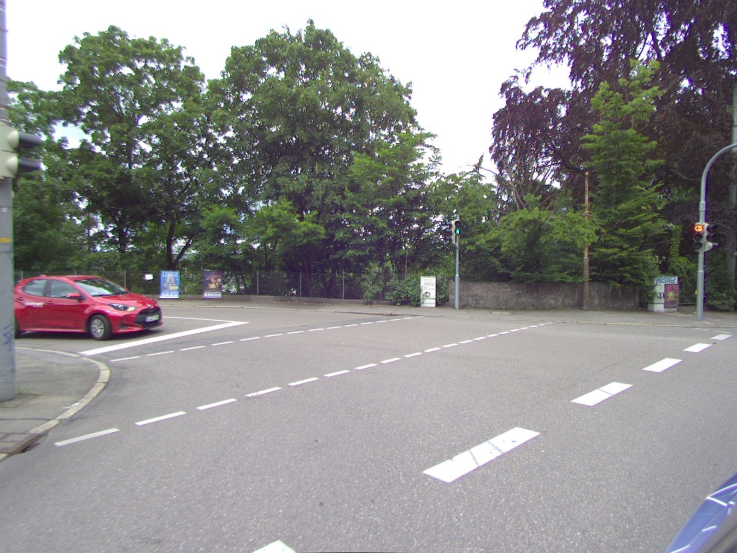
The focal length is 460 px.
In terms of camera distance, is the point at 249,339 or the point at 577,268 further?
the point at 577,268

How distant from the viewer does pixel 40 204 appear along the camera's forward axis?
2386 cm

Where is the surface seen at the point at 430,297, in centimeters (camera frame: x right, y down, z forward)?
(242, 79, 1787)

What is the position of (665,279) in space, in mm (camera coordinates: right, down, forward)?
(11612, 130, 18260)

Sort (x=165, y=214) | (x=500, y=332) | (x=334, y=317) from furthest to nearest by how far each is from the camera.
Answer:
(x=165, y=214)
(x=334, y=317)
(x=500, y=332)

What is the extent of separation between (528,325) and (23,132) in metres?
12.2

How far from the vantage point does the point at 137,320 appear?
35.7ft

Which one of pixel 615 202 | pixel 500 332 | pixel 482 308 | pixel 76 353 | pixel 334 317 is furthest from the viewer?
pixel 615 202

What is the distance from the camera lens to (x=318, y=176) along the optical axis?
21.4m

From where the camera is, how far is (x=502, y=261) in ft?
59.3

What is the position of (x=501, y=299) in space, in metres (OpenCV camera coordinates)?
(5.19, 0.87, 18.02)

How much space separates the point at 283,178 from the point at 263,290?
5.72m

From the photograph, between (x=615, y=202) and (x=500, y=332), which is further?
(x=615, y=202)

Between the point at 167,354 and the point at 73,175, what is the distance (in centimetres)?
1605

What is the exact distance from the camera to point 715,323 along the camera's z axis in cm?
1473

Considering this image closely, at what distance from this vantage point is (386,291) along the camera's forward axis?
18.6m

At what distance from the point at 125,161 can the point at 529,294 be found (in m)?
19.3

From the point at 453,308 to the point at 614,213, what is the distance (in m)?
7.42

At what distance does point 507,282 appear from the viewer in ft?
59.1

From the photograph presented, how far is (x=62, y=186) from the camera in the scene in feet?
66.1

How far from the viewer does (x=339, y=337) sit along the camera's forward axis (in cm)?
1067

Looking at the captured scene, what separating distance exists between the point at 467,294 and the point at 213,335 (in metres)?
10.4

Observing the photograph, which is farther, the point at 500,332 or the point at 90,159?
the point at 90,159
